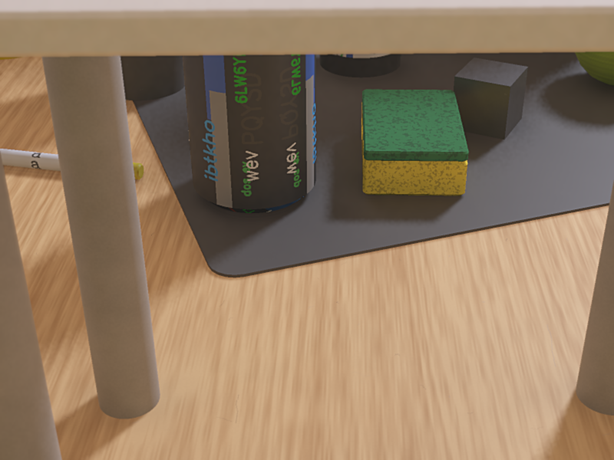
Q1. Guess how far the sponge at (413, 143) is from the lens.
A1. 52.2cm

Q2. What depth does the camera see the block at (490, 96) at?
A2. 58.0cm

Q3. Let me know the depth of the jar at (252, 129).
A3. 48.1cm

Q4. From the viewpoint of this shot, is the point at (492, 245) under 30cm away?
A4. nope

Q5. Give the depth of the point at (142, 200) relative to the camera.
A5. 53.1cm

